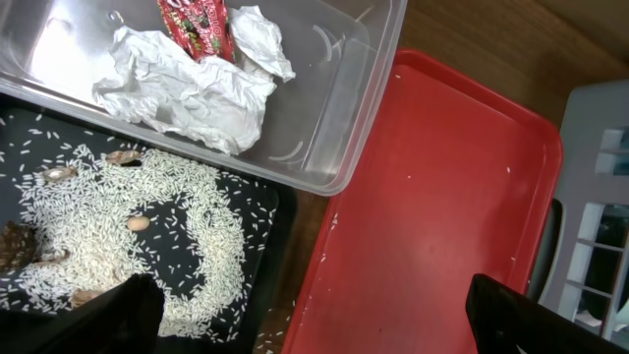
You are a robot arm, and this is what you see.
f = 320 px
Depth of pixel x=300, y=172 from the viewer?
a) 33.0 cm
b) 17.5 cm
a
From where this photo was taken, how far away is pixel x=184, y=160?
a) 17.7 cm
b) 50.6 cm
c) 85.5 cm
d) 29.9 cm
d
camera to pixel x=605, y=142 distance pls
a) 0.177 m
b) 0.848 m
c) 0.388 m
c
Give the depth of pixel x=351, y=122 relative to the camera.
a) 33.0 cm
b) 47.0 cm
a
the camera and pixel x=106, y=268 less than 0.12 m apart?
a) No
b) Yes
a
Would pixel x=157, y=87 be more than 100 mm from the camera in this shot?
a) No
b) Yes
b
